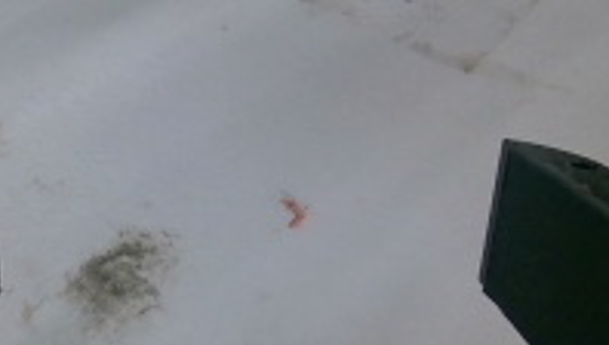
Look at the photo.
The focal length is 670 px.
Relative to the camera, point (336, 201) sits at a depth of 20.7 cm.
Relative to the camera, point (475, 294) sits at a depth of 18.9 cm.
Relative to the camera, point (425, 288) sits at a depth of 18.9 cm.
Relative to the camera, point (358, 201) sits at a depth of 20.8 cm.
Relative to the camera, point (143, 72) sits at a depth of 24.3 cm.
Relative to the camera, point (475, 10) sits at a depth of 28.1 cm.
